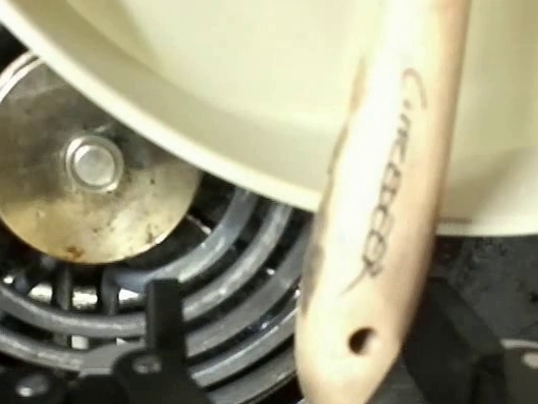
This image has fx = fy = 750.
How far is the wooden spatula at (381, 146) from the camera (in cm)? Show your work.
Physical span ~ 2.1 cm
Edge pixels: (339, 137), (446, 162)
Apparent span = sqrt((446 - 339)**2 + (162 - 137)**2) = 110 px
Depth = focal length * physical span / apparent span = 750 * 2.1 / 110 = 14.3 cm
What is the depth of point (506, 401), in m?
0.115
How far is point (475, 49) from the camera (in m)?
0.189
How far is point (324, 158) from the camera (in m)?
0.170
